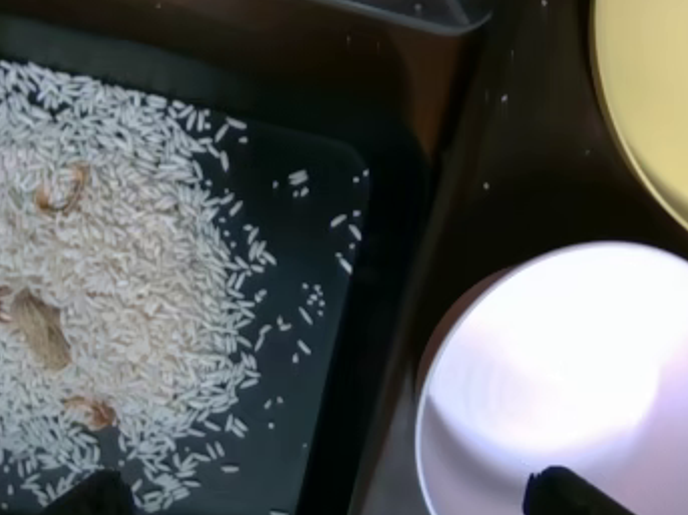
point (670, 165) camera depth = 0.248m.
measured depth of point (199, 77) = 0.224m.
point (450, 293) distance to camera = 0.244m.
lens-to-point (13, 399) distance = 0.223m.
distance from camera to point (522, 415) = 0.251m.
